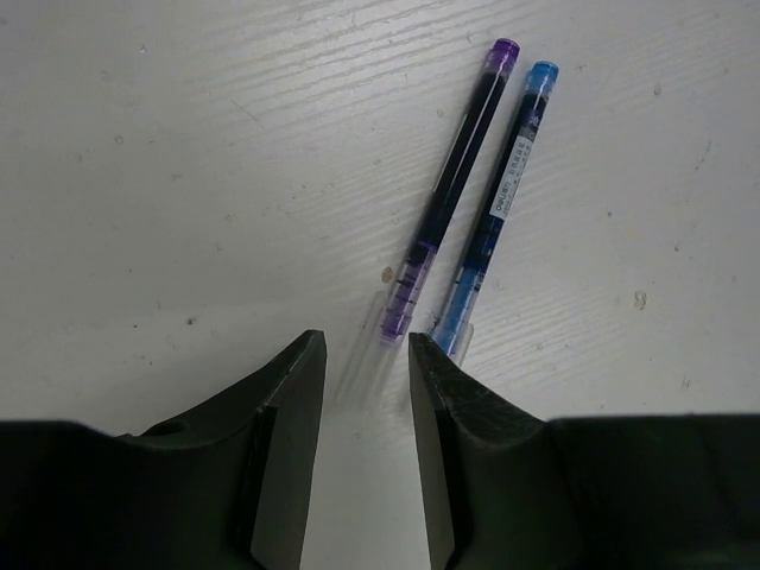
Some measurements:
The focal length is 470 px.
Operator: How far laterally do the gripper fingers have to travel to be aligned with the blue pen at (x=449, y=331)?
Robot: right 30 mm
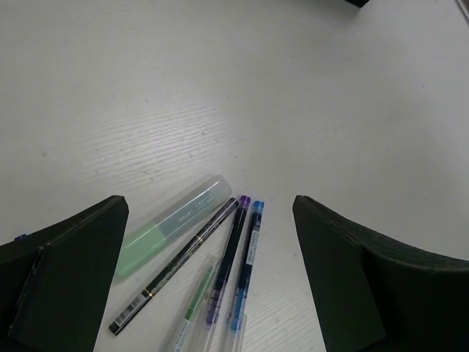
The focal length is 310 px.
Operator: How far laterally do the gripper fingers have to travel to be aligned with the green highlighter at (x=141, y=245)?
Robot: left 58 mm
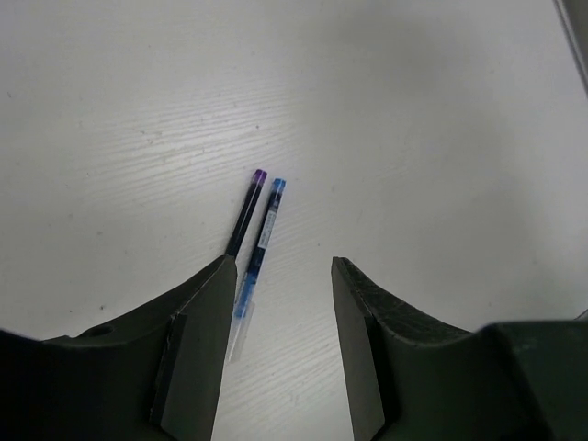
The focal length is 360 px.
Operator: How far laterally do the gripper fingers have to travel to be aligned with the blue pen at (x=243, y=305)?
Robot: left 32 mm
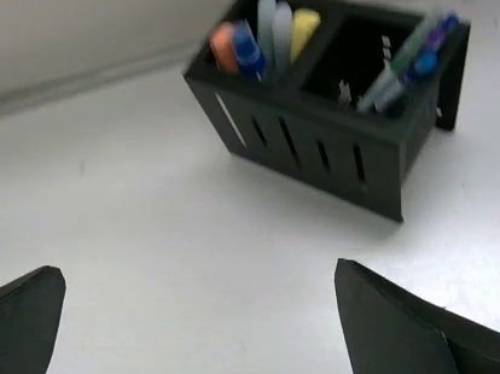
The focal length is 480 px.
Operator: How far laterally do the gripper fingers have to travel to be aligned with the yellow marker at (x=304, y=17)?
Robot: right 77 mm
